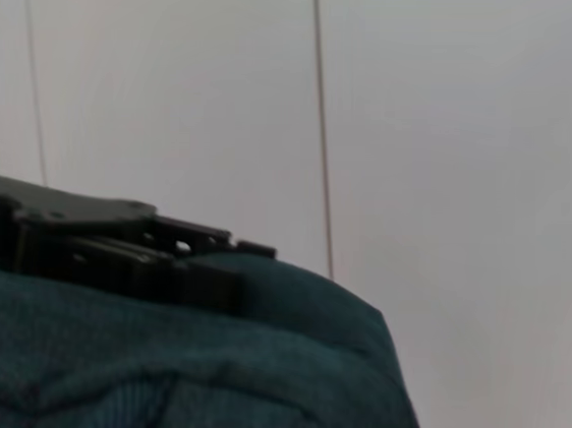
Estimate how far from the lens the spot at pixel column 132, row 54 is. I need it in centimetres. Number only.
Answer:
59.4
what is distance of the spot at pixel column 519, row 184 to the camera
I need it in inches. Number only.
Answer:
16.2
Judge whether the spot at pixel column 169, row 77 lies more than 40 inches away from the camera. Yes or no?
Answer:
no
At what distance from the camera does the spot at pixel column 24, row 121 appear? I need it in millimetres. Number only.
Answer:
695
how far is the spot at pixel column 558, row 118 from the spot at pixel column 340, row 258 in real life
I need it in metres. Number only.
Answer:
0.190
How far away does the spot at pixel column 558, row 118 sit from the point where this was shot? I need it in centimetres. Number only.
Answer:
39.4
